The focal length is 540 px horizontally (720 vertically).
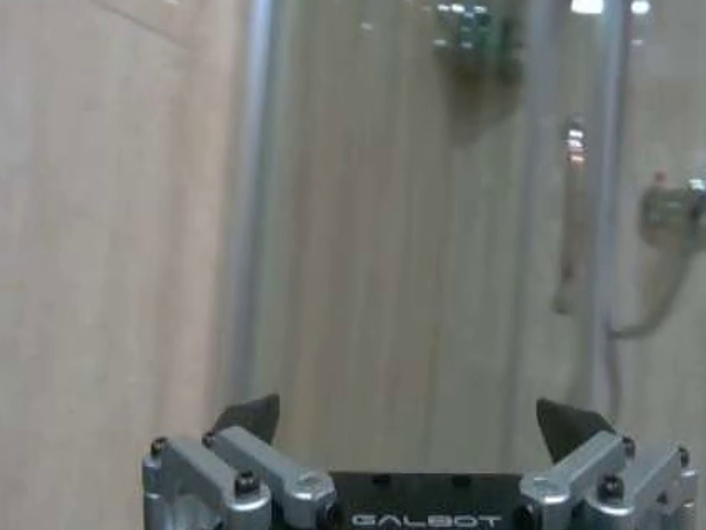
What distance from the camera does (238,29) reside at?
72.6 centimetres

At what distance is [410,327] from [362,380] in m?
0.299

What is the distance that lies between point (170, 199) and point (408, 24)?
0.647 m

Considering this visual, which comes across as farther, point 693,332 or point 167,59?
point 693,332

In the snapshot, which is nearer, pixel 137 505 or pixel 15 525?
pixel 15 525

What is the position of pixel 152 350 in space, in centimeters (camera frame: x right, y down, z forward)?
(-24.0, 7.5, 65.9)

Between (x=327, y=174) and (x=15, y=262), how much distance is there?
34.5cm

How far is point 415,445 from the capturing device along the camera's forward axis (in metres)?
1.317

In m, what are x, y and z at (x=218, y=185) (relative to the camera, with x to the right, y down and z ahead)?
(-0.179, -0.079, 0.724)

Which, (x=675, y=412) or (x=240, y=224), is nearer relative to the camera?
(x=240, y=224)

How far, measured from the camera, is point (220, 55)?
27.91 inches

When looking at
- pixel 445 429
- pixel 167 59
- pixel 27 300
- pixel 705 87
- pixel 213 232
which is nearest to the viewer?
pixel 27 300

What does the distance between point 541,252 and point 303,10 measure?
411mm

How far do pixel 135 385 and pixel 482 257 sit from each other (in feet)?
3.036

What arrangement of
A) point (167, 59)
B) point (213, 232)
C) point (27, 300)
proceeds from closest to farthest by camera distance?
point (27, 300)
point (167, 59)
point (213, 232)

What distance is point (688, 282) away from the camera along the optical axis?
114.5 centimetres

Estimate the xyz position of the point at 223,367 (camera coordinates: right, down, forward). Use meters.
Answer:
(-0.172, 0.100, 0.731)

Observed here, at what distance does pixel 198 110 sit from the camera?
687mm

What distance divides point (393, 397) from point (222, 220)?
1.883ft

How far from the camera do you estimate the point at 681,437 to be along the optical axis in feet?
3.739

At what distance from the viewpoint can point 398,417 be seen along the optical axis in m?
1.201

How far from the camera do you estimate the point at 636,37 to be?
3.912ft

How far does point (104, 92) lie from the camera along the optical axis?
58.4cm
